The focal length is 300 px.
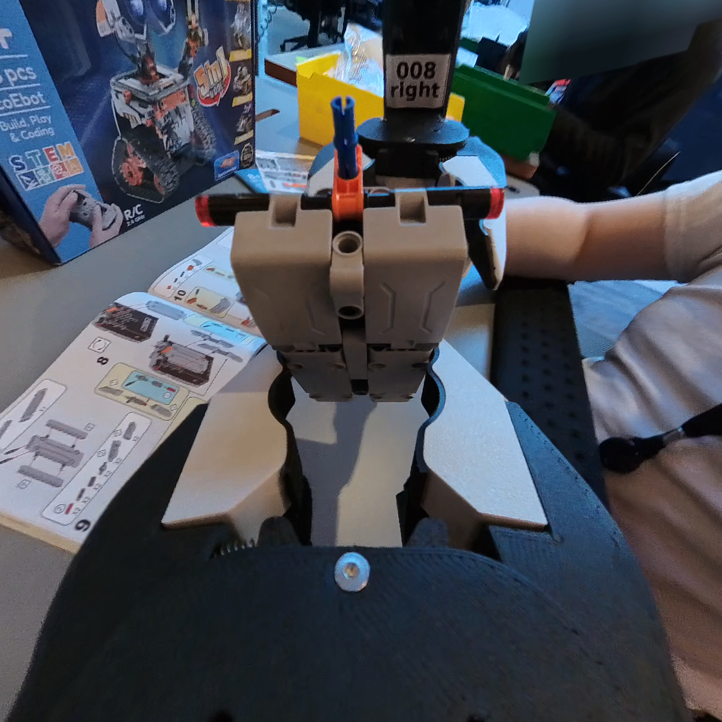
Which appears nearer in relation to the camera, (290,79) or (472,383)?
(472,383)

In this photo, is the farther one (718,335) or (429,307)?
(718,335)

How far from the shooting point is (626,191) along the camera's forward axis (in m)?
1.023

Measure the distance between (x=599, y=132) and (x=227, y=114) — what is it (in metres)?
1.031

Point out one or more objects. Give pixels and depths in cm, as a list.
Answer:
- orange connector [347,195]: 7.6 cm
- open instruction booklet [117,390]: 22.0 cm
- blue pin [344,129]: 6.7 cm
- blue toy box [117,117]: 26.7 cm
- grey motor-block assembly [348,285]: 6.9 cm

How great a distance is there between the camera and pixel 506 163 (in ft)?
2.476

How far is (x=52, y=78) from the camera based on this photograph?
21.8cm

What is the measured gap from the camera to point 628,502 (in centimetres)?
26.8

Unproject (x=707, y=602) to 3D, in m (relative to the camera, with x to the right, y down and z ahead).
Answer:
(0.260, 0.181, 0.227)

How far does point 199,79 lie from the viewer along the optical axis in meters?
0.321

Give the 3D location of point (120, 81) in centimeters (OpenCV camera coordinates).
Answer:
(-20.3, -23.7, 25.7)

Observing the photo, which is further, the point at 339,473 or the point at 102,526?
the point at 339,473

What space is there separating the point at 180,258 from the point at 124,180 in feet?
0.274

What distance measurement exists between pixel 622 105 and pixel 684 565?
1.177m

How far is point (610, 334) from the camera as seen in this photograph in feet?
5.377

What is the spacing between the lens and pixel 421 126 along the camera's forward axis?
198mm

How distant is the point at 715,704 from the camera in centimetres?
24.7

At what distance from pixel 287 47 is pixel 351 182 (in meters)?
5.405
